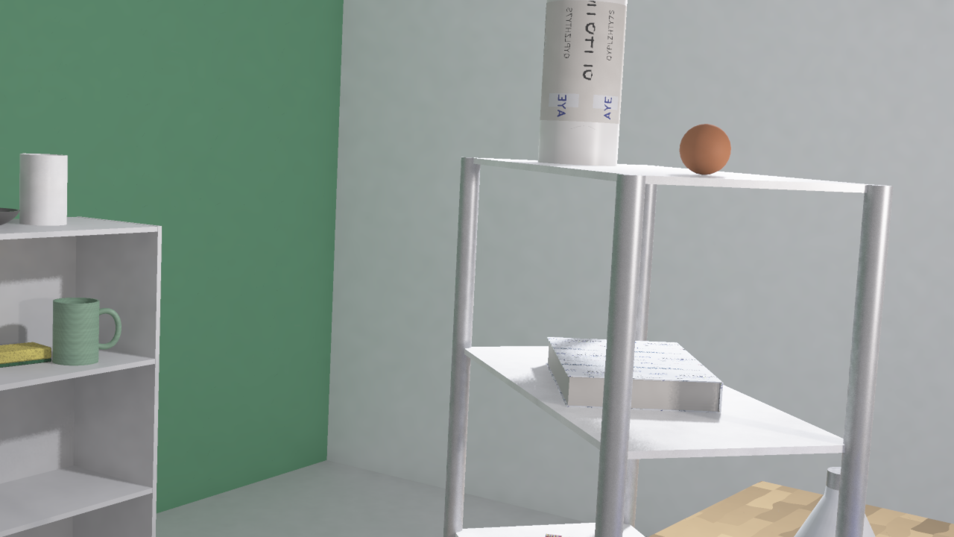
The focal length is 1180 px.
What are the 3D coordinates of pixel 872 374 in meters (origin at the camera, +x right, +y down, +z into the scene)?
(0.295, 0.079, 0.883)

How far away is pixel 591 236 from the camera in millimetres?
4117

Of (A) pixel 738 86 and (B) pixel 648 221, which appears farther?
(A) pixel 738 86

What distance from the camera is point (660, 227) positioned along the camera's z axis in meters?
3.975

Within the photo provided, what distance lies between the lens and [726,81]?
3.819m

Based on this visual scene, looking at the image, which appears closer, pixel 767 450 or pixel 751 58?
pixel 767 450

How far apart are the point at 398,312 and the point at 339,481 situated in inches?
27.04

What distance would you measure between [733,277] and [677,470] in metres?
0.691

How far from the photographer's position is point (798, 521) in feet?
6.562

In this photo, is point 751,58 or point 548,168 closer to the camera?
point 548,168

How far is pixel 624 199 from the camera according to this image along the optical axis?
0.814m

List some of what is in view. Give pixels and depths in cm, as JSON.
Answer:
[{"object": "ball", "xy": [705, 149], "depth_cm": 91.0}]

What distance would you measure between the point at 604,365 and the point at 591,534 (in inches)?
12.12

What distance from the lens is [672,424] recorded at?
936 millimetres

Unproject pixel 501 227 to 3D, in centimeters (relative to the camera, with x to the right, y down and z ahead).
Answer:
(9.1, -15.1, 431.0)

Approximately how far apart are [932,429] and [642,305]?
2.599 metres

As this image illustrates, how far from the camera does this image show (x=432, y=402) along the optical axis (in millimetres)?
4528

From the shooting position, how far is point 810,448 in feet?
2.911
